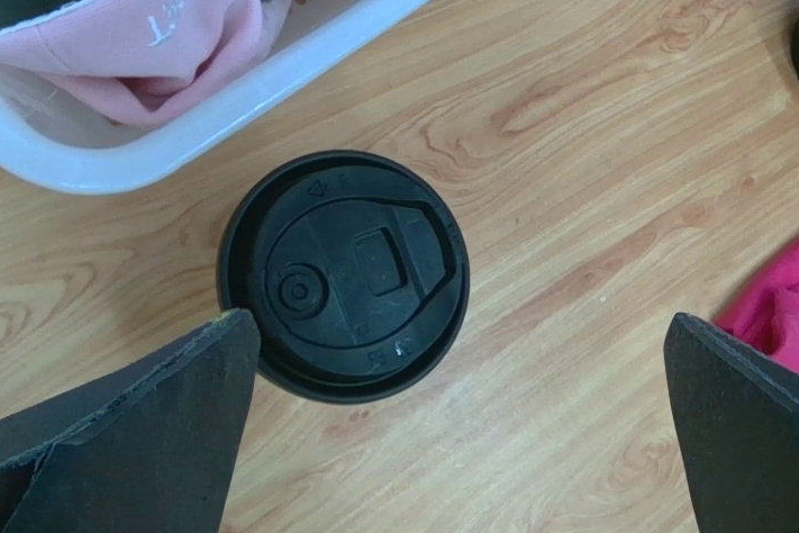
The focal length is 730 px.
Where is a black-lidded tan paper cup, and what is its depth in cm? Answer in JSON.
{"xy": [343, 276], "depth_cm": 24.3}
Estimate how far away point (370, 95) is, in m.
0.368
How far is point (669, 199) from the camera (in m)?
0.427
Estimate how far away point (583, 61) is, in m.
0.421
